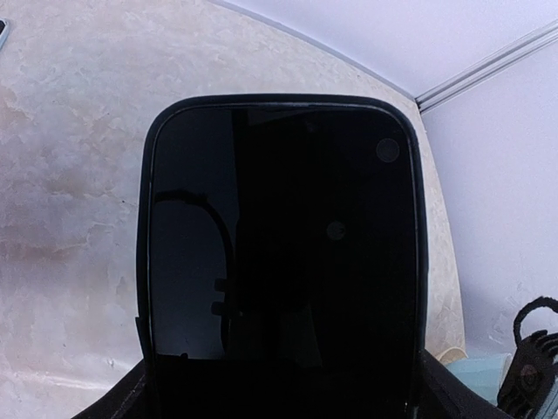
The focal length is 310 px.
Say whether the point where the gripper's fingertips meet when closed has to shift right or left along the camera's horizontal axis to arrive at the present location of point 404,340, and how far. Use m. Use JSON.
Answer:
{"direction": "right", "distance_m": 0.031}

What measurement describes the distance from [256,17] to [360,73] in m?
0.20

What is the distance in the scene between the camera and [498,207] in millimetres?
502

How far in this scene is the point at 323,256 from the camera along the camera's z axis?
73mm

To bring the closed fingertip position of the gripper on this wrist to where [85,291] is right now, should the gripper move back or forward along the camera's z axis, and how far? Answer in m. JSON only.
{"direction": "forward", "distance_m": 0.087}

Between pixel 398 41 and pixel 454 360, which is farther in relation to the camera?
pixel 398 41

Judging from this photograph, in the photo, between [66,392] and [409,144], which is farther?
[66,392]

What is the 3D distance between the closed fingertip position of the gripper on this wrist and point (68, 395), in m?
0.17

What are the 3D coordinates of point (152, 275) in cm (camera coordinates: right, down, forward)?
(-3.2, 1.6, 7.1)

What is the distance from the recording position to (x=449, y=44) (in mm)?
468

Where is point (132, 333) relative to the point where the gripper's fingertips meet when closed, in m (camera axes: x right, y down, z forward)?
(-0.108, 0.038, 0.098)

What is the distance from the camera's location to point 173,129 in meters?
0.08

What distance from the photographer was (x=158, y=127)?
76mm

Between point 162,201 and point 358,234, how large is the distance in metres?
0.05

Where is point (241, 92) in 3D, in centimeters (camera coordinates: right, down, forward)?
(-4.2, -12.7, 31.5)

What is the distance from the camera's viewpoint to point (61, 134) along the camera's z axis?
19.7 centimetres

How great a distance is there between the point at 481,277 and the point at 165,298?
625 millimetres

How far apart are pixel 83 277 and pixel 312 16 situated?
18.27 inches

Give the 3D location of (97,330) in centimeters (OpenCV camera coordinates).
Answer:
(-12.8, 8.4, 17.8)

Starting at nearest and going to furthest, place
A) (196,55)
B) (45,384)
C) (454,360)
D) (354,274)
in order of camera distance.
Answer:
(354,274), (45,384), (196,55), (454,360)

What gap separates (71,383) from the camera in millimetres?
154

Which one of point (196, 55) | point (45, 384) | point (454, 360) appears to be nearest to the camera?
point (45, 384)

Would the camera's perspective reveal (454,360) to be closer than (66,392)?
No

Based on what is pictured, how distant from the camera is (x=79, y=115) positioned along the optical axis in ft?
0.69

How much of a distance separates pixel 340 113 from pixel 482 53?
63.7 centimetres

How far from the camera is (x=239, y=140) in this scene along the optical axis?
7.6 centimetres

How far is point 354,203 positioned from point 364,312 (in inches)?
1.06
